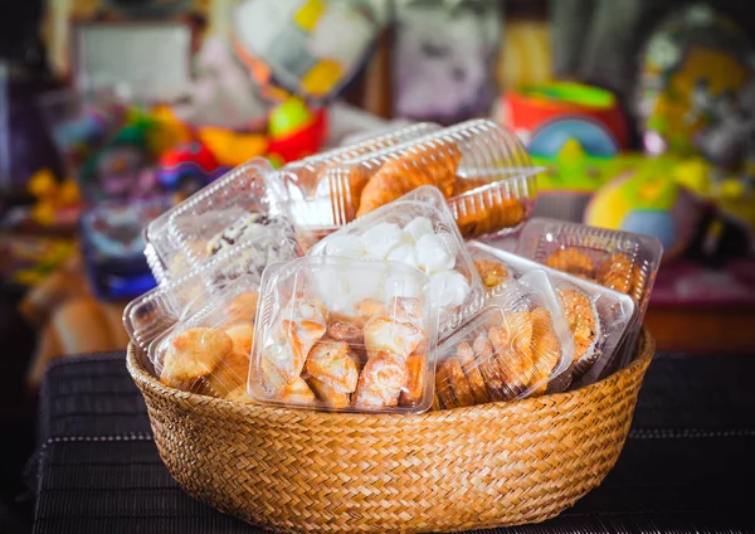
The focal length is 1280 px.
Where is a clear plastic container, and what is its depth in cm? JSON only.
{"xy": [443, 165], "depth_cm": 110.7}
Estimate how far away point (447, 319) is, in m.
0.967
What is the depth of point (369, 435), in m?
0.893
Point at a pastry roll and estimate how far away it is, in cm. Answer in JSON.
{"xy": [381, 380], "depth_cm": 90.2}
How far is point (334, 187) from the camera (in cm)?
108.3
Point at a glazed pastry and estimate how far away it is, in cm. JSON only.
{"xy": [412, 175], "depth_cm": 108.0}
